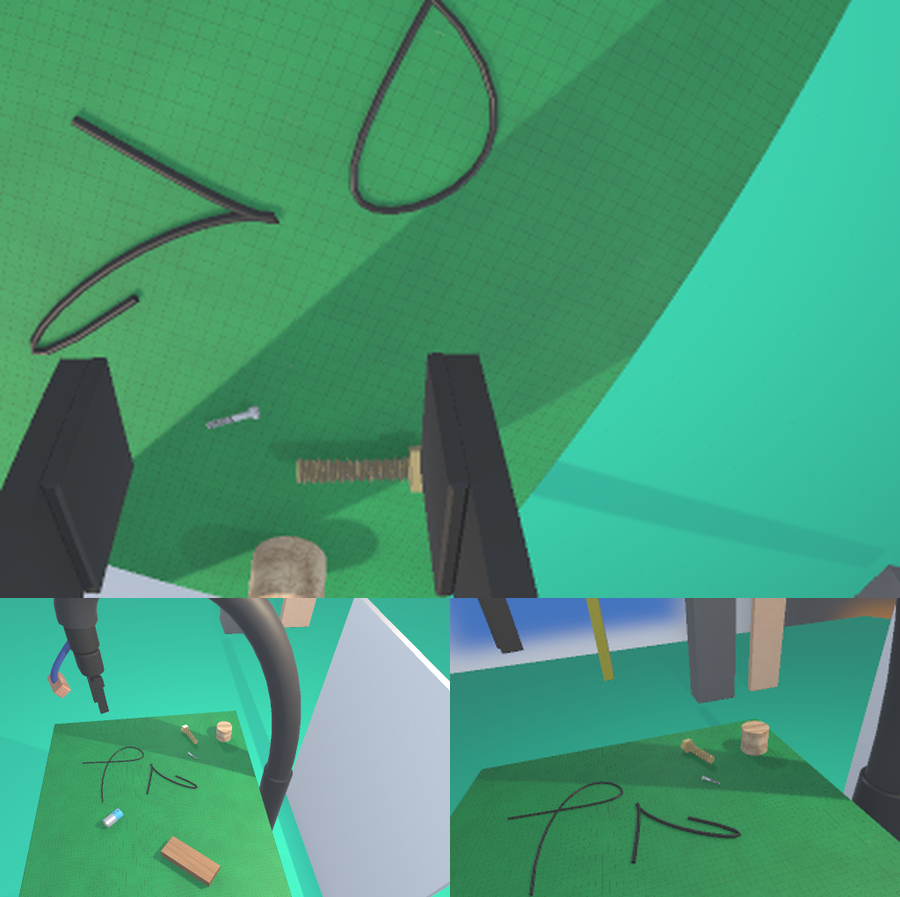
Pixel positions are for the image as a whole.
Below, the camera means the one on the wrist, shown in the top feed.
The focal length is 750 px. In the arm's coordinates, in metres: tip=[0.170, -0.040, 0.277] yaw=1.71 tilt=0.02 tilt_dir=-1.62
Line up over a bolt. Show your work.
Bolt: pixel (235, 418)
Where the gripper would land: (327, 26)
Offset right in the picture ≈ -0.060 m
Offset up in the picture ≈ -0.220 m
Picture right, in the arm's axes = (cos(yaw), sin(yaw)) = (cos(1.71), sin(1.71)) = (-0.139, 0.990)
Picture up, in the arm's axes = (-sin(yaw), cos(yaw)) = (-0.990, -0.139)
Move = offset right * picture right + offset up * picture up = -0.060 * (-0.139, 0.990) + (-0.220) * (-0.990, -0.139) = (0.226, -0.029) m
Target = tip + move = (0.170, -0.040) + (0.226, -0.029) = (0.396, -0.069) m
Distance to move = sqrt(0.226^2 + (-0.029)^2) = 0.228 m
Lined up to begin with (within 0.02 m)? 0.228 >= 0.02, so no
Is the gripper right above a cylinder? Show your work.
Cylinder: pixel (287, 586)
Where the gripper would land: (327, 26)
Offset right in the picture ≈ -0.033 m
Offset up in the picture ≈ -0.332 m
Picture right, in the arm's axes = (cos(yaw), sin(yaw)) = (cos(1.71), sin(1.71)) = (-0.139, 0.990)
Picture up, in the arm's axes = (-sin(yaw), cos(yaw)) = (-0.990, -0.139)
Move = offset right * picture right + offset up * picture up = -0.033 * (-0.139, 0.990) + (-0.332) * (-0.990, -0.139) = (0.333, 0.013) m
Target = tip + move = (0.170, -0.040) + (0.333, 0.013) = (0.503, -0.027) m
Distance to move = sqrt(0.333^2 + 0.013^2) = 0.333 m
Lined up (within 0.02 m)? 0.333 >= 0.02, so no
